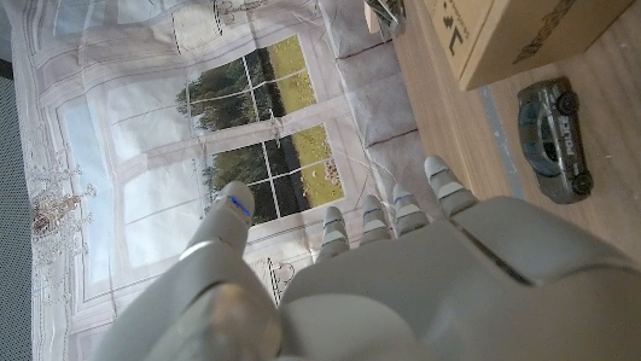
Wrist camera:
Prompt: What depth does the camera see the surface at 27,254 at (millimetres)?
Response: 632 millimetres

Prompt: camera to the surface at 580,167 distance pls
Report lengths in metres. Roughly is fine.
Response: 0.15 metres

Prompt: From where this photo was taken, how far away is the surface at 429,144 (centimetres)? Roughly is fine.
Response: 46 centimetres

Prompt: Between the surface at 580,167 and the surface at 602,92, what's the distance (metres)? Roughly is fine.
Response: 0.04 metres

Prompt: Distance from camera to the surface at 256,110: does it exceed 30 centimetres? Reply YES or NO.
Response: YES

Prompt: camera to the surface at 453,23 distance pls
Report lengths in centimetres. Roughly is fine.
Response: 13 centimetres

